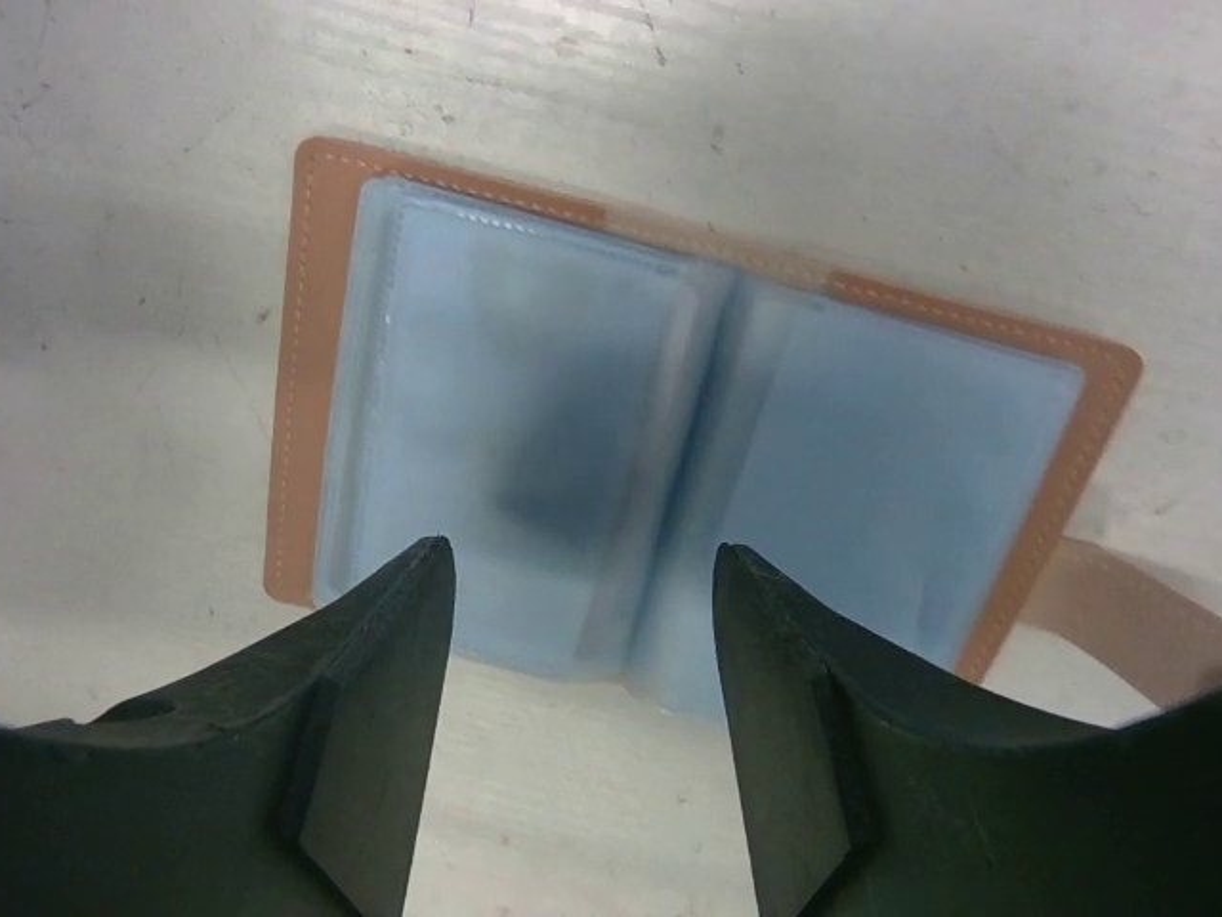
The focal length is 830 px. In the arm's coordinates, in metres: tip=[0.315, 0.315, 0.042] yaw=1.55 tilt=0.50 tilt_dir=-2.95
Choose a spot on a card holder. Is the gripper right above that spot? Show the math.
Card holder: pixel (600, 390)
Where the gripper would land: (592, 511)
Offset right in the image: about 0.001 m
Offset up in the image: about 0.026 m
Image right, in the arm's axes = (cos(yaw), sin(yaw)) = (cos(1.55), sin(1.55)) = (0.021, 1.000)
Image up, in the arm's axes = (-sin(yaw), cos(yaw)) = (-1.000, 0.021)
Move = offset right * image right + offset up * image up = 0.001 * (0.021, 1.000) + 0.026 * (-1.000, 0.021) = (-0.026, 0.002) m
Goal = tip + move = (0.315, 0.315) + (-0.026, 0.002) = (0.289, 0.317) m
Length of the move = sqrt((-0.026)^2 + 0.002^2) = 0.026 m
Lined up (within 0.02 m)? 0.026 >= 0.02, so no
